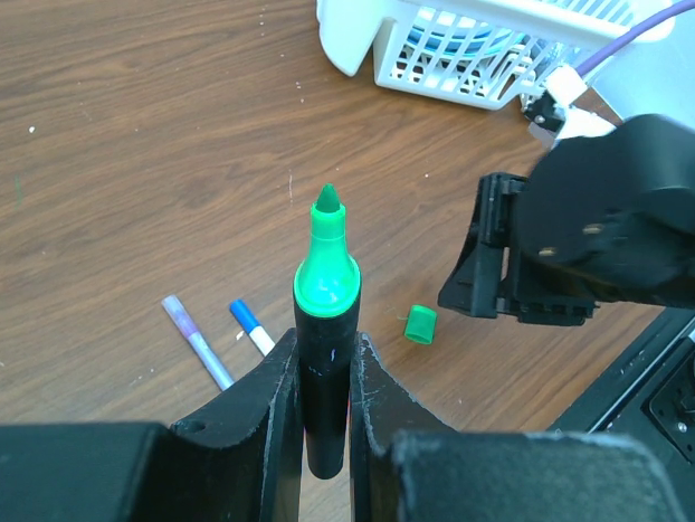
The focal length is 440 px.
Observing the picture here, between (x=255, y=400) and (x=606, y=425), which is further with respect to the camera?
(x=606, y=425)

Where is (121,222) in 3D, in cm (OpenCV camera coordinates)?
(-20.1, -3.4, 38.8)

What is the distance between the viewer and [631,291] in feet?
0.736

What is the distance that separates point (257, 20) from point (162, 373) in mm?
431

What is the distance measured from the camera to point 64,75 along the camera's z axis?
436 mm

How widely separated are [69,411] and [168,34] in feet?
1.330

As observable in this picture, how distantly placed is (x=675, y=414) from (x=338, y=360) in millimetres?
497

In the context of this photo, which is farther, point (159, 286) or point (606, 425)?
point (606, 425)

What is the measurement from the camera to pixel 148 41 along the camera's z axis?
0.480 meters

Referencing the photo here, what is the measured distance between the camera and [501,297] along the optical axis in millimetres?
293

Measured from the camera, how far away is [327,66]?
21.06 inches

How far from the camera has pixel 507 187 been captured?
0.287 metres

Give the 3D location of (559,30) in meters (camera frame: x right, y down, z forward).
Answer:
(0.213, -0.231, 0.434)

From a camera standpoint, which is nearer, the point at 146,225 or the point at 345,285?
the point at 345,285

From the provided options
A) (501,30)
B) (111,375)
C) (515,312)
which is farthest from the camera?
(501,30)

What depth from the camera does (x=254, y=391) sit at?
9.0 centimetres

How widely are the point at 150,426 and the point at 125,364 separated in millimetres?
351

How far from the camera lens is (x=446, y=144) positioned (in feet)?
1.744

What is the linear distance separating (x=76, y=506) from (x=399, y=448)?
0.078 feet

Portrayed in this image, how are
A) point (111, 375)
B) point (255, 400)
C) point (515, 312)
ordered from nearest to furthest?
point (255, 400) → point (515, 312) → point (111, 375)

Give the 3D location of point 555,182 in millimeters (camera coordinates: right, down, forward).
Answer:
(89, -33, 184)

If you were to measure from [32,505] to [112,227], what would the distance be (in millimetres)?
403

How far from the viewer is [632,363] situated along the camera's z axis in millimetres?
470
